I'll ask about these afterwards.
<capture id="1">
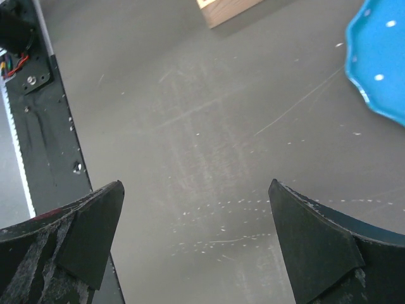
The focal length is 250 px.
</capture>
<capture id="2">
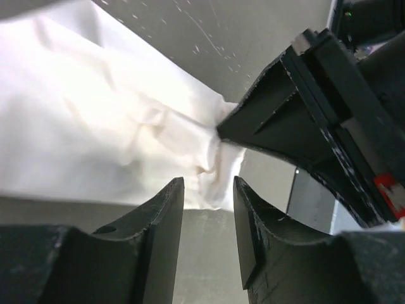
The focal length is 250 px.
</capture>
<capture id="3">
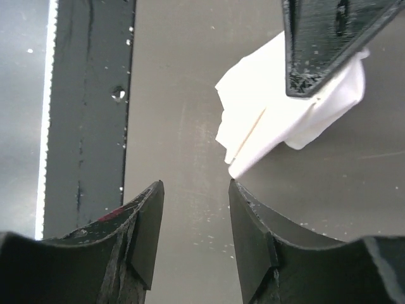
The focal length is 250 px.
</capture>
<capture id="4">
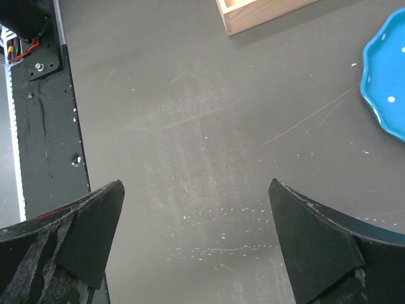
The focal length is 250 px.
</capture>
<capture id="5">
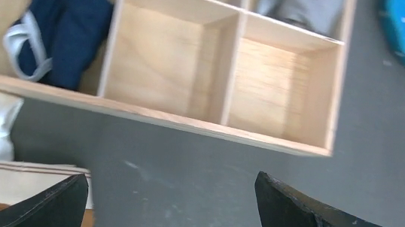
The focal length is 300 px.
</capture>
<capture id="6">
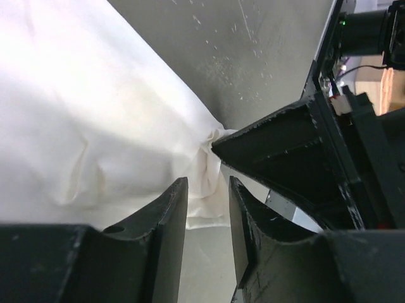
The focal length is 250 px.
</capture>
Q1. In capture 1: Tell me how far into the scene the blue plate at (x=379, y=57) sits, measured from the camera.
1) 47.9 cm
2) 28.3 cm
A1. 2)

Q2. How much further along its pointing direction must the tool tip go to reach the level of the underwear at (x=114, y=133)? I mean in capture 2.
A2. 2.3 cm

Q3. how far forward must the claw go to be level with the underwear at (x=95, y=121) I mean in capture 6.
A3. 0.6 cm

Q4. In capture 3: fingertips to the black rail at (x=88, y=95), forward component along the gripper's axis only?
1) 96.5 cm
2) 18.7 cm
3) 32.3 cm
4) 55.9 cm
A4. 2)

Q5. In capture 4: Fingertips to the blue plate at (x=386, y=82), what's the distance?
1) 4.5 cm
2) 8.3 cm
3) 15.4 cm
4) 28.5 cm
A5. 4)

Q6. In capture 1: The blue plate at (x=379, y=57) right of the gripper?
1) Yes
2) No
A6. 1)

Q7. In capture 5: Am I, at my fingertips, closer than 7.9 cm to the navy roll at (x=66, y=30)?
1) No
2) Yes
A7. 1)

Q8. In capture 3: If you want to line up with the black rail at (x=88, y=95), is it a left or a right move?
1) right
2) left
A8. 2)

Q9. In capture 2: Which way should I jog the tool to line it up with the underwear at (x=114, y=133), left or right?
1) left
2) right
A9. 1)

